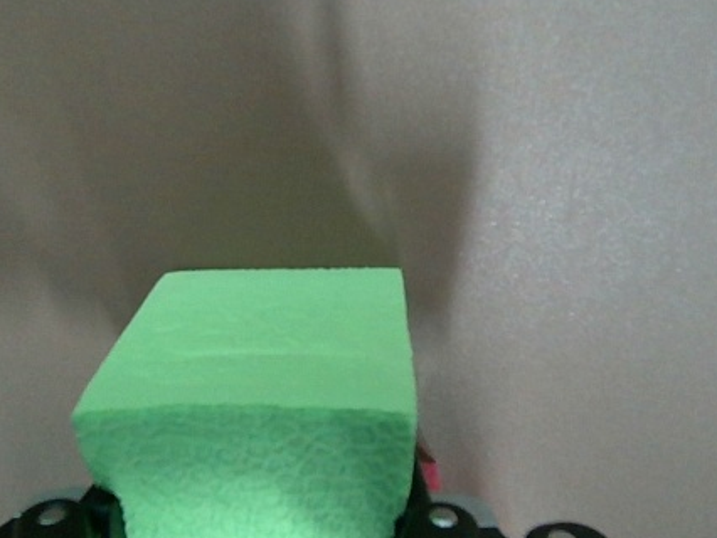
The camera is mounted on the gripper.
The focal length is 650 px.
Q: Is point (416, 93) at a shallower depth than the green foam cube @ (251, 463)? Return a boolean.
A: False
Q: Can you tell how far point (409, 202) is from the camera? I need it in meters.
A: The camera is 0.154 meters from point (409, 202).
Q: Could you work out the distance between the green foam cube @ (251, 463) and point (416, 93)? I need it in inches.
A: Straight line: 3.3 inches.
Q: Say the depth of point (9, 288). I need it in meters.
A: Looks like 0.168 meters.
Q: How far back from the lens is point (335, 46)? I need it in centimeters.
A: Approximately 14.0 centimeters.
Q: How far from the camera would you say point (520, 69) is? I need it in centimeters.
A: Roughly 14.1 centimeters.
